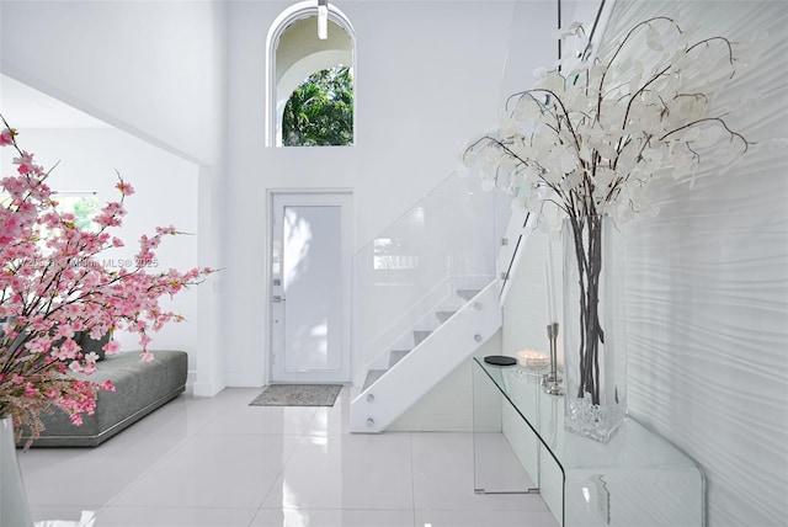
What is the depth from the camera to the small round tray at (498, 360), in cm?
247.9
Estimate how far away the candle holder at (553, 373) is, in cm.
193.4
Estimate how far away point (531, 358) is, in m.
2.168
